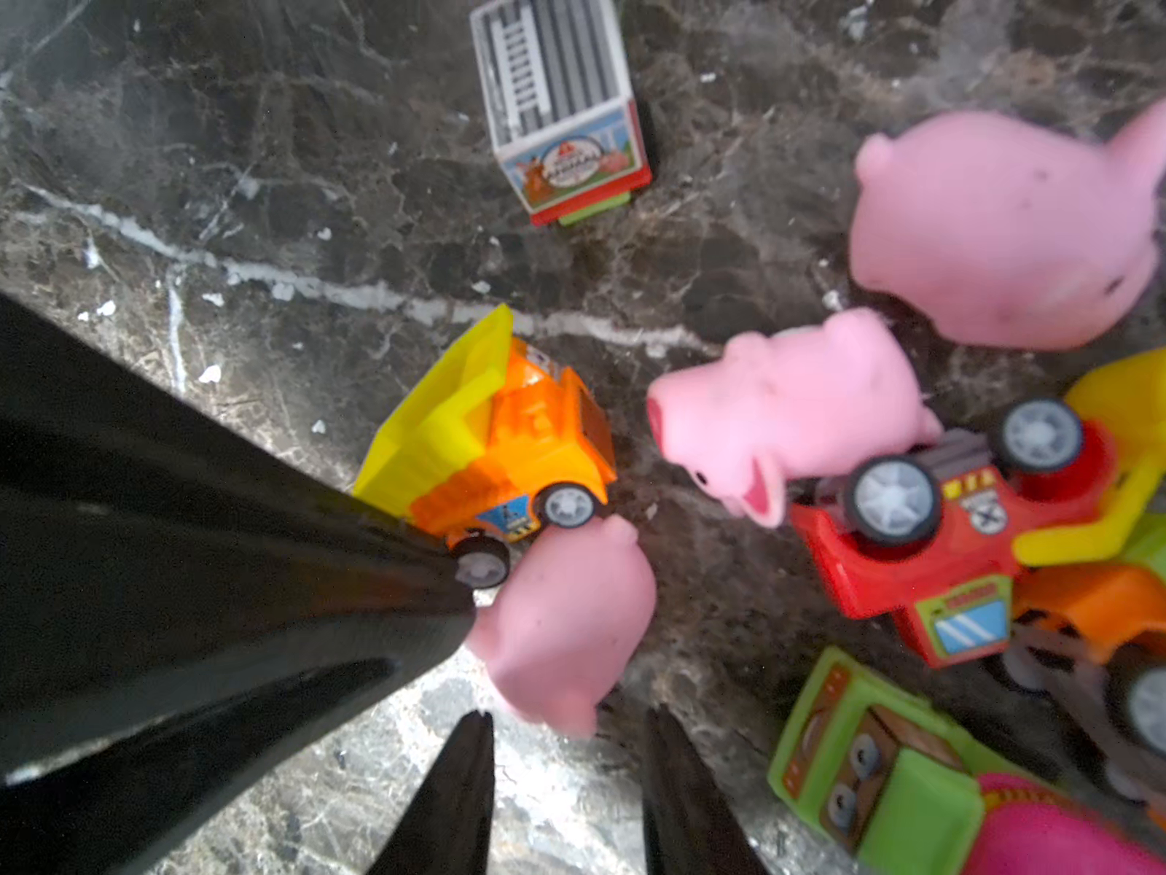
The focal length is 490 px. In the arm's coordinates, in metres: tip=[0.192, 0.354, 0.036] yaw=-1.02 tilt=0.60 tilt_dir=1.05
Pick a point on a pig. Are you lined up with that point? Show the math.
Pig: pixel (561, 617)
Where the gripper would land if lowered vertically: (562, 728)
Offset right in the image ≈ 0.000 m
Offset up in the image ≈ 0.020 m
Image right, in the arm's axes = (cos(yaw), sin(yaw)) = (cos(-1.02), sin(-1.02)) = (0.523, -0.852)
Image up, in the arm's axes = (-sin(yaw), cos(yaw)) = (0.852, 0.523)
Move = offset right × image right + offset up × image up = 0.000 × (0.523, -0.852) + 0.020 × (0.852, 0.523) = (0.017, 0.010) m
Target = tip + move = (0.192, 0.354) + (0.017, 0.010) = (0.209, 0.364) m
Distance to move = √(0.017² + 0.010²) = 0.01972 m
Lined up (within 0.02 m)? 0.01972 < 0.02, so yes
